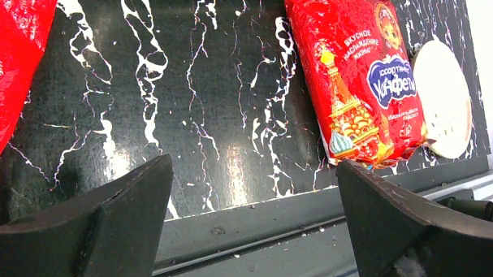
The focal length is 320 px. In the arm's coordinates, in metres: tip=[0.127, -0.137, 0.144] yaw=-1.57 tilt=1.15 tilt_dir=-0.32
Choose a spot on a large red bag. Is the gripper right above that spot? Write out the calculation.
Large red bag: at (347, 34)
Going straight down, the gripper lands at: (161, 173)
Offset right in the image ≈ 0.184 m
Offset up in the image ≈ 0.161 m
Image right, in the arm's axes = (cos(yaw), sin(yaw)) = (cos(-1.57), sin(-1.57)) = (0.001, -1.000)
Image up, in the arm's axes = (-sin(yaw), cos(yaw)) = (1.000, 0.001)
Move = offset right × image right + offset up × image up = 0.184 × (0.001, -1.000) + 0.161 × (1.000, 0.001) = (0.161, -0.184) m
Target = tip + move = (0.127, -0.137) + (0.161, -0.184) = (0.288, -0.321) m
Length of the move = √(0.161² + (-0.184)²) = 0.244 m
Lined up (within 0.02 m)? 0.244 ≥ 0.02, so no
